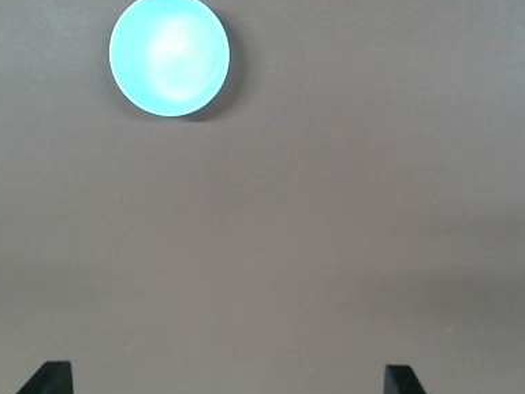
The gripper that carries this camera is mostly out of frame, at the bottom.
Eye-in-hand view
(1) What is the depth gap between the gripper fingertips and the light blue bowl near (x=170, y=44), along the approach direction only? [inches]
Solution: ~16 in
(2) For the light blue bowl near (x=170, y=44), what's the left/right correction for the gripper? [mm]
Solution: 88 mm to the left
